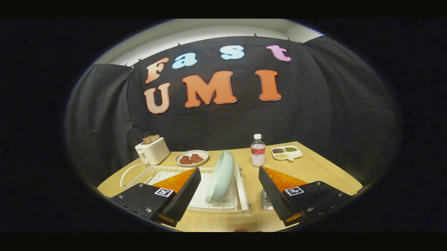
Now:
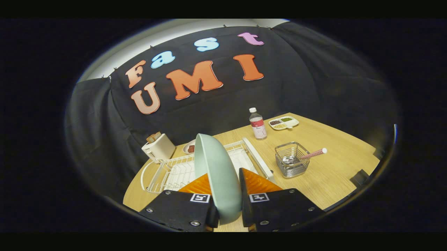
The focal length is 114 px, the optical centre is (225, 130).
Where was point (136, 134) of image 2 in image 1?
[137, 129]
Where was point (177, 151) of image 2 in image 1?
[169, 158]
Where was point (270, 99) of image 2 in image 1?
[281, 125]
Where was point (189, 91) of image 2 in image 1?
[200, 101]
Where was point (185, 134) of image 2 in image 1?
[184, 143]
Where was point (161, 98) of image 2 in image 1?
[171, 101]
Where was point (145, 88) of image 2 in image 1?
[159, 87]
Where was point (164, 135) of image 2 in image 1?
[162, 139]
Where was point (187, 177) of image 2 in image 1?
hidden
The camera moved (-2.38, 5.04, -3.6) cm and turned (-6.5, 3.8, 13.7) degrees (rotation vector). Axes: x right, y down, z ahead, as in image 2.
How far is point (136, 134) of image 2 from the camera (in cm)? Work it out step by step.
In image 1: (137, 129)
Lens distortion: too large to triangulate
Depth ≈ 76.4 cm
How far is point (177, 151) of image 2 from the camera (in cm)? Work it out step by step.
In image 1: (169, 158)
Lens distortion: too large to triangulate
Depth ≈ 68.9 cm
